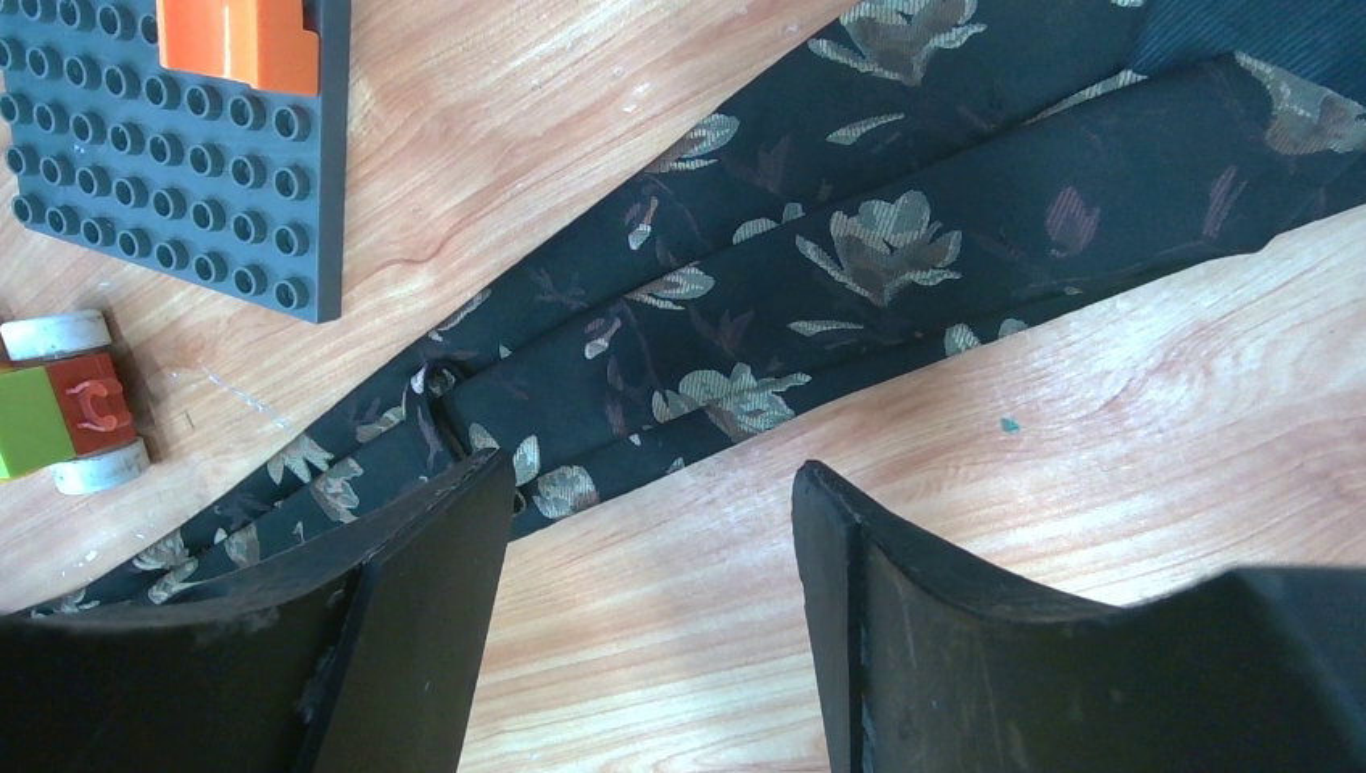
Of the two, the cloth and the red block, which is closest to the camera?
The cloth.
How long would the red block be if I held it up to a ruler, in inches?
1.3 inches.
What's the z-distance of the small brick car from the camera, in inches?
8.9 inches.
